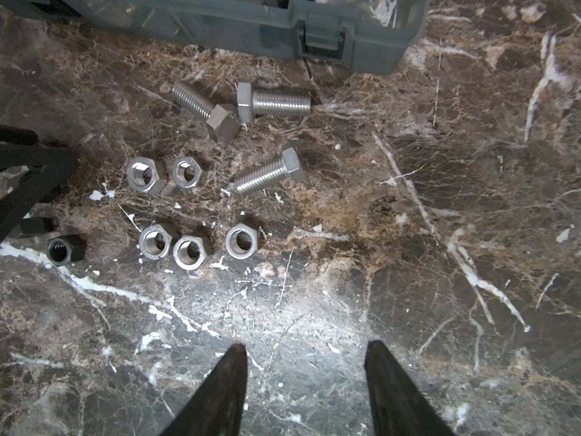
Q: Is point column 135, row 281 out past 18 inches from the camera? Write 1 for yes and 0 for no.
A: 0
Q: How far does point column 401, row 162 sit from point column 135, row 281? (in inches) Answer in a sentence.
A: The direct distance between point column 135, row 281 and point column 401, row 162 works out to 8.8 inches.
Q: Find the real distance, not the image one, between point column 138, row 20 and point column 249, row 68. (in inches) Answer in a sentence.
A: The segment joining point column 138, row 20 and point column 249, row 68 has a length of 3.0 inches.
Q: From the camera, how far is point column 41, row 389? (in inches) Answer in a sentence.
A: Relative to the camera, point column 41, row 389 sits at a depth of 8.6 inches.
